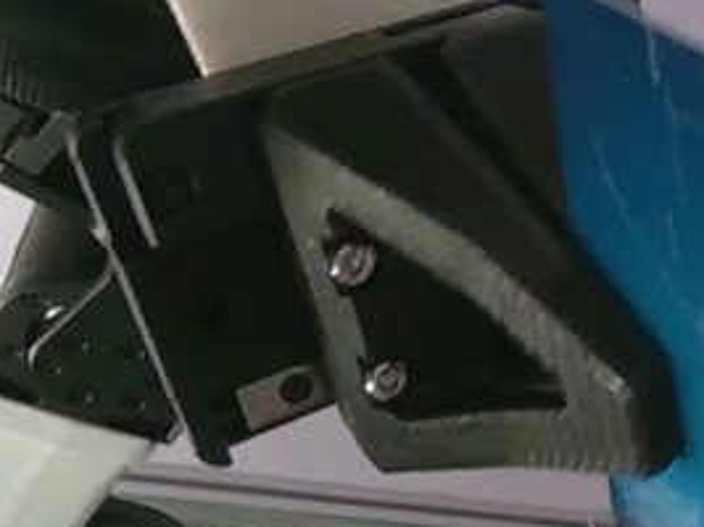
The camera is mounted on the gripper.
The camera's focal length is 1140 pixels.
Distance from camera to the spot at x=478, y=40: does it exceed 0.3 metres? no
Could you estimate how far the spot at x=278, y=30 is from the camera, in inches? 7.5 inches
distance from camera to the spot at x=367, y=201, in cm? 16.1 centimetres
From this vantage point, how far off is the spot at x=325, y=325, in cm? 18.7 centimetres
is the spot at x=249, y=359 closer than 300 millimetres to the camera yes
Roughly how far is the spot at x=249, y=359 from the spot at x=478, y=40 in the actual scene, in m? 0.068 metres
